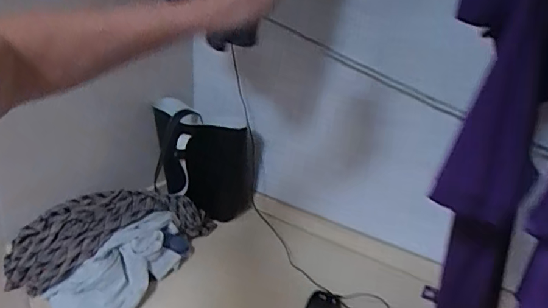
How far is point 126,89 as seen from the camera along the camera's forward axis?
131.2 cm

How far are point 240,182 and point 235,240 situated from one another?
0.147 meters

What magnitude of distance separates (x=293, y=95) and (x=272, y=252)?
37.8 cm

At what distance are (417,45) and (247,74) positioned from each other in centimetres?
51.3

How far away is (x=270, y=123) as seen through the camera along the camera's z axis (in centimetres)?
119.9

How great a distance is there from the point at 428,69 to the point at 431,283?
485 mm

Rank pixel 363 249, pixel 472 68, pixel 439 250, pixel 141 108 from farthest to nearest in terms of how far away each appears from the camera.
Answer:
1. pixel 141 108
2. pixel 363 249
3. pixel 439 250
4. pixel 472 68

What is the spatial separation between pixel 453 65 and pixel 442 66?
0.054 ft

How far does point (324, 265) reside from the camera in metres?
1.148

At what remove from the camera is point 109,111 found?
1325mm

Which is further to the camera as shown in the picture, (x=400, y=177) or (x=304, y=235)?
(x=304, y=235)

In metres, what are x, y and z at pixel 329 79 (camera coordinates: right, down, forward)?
(0.122, -0.165, 1.030)

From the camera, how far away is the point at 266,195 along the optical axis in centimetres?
124.5

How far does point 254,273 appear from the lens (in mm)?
1022

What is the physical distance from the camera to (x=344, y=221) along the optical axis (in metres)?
1.135

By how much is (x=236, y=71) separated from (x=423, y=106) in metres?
0.497

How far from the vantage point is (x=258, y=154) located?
4.051 feet

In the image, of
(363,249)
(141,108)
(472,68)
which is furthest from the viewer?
(141,108)

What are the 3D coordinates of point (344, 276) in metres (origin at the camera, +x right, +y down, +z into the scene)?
(0.170, 0.294, 1.114)

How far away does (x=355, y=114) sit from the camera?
3.397 ft

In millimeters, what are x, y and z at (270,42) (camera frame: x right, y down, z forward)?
(-8, -259, 1079)

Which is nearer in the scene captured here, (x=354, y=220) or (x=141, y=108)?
(x=354, y=220)

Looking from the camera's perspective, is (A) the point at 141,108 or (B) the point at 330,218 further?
(A) the point at 141,108
